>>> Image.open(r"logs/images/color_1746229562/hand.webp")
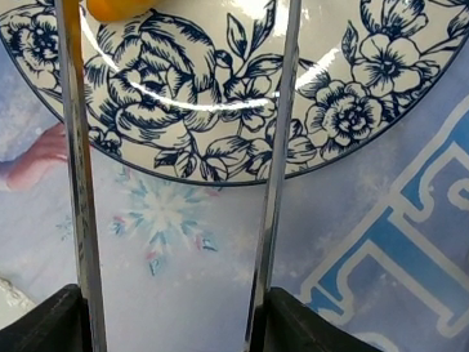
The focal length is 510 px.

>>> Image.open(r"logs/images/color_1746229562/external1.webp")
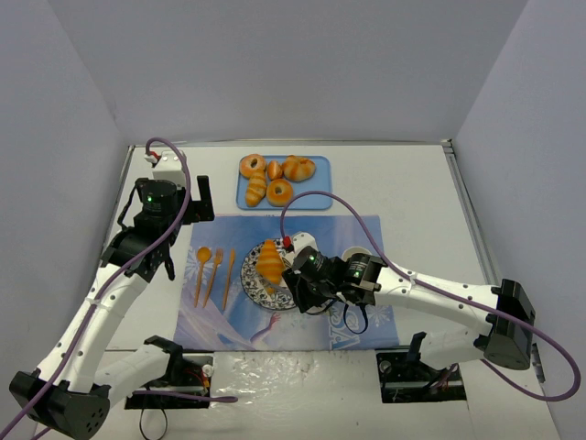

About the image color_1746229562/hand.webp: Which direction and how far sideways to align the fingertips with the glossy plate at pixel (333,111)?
7 centimetres to the right
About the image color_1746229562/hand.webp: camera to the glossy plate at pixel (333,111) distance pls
Around 23 centimetres
